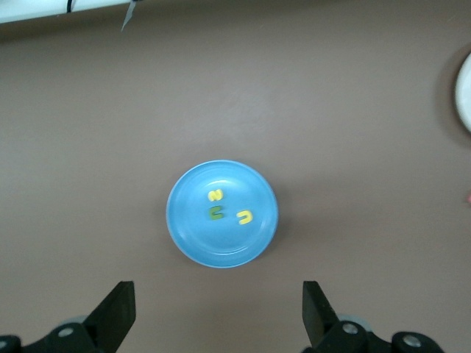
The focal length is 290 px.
(1) Along the approach vector, what's the offset from the TCP to the blue plate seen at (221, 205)?
Solution: about 365 mm
